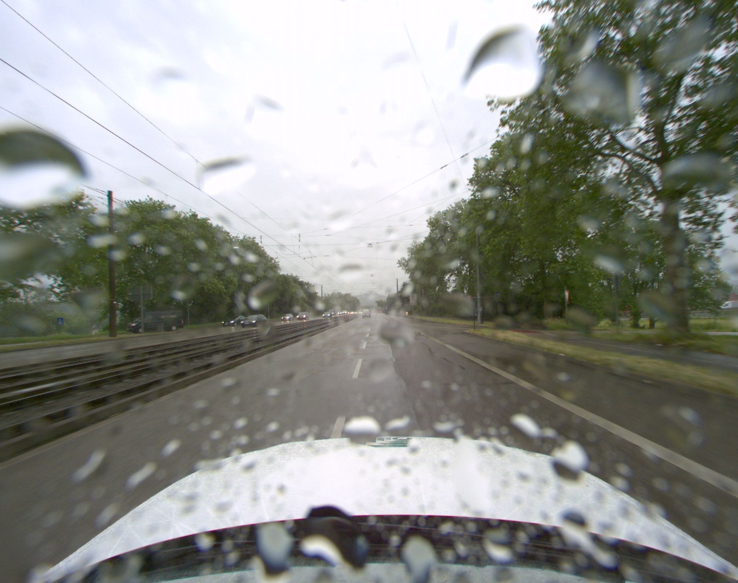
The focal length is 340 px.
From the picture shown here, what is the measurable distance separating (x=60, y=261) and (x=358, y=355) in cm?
2497

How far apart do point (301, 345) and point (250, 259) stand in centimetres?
5469

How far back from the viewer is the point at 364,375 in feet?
25.5

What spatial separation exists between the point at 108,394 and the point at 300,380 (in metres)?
3.52

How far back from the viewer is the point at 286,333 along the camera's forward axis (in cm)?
2438

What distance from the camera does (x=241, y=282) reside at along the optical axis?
60.2 metres

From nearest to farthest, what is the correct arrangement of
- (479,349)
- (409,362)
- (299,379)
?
(299,379), (409,362), (479,349)

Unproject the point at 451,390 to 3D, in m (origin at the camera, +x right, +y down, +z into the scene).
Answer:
(1.57, 1.85, 6.33)

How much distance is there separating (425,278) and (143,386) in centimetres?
5265

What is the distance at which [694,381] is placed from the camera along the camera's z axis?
587cm

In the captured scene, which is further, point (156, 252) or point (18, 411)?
point (156, 252)

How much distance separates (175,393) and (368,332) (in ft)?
53.9

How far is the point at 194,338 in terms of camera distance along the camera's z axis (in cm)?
1987

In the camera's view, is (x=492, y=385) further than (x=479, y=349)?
No

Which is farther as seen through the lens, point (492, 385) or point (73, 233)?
point (73, 233)

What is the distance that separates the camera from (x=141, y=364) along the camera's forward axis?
1043 centimetres

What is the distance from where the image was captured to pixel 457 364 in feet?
30.1

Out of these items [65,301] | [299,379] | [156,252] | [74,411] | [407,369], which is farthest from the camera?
[156,252]

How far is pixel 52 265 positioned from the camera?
91.6 feet

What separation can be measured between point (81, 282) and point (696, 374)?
38937 mm

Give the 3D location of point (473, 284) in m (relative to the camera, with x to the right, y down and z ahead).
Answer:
(12.79, -0.81, 41.09)

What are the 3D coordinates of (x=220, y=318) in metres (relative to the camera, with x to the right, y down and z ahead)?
(-27.05, 4.99, 62.87)

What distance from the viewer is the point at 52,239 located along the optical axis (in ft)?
80.6
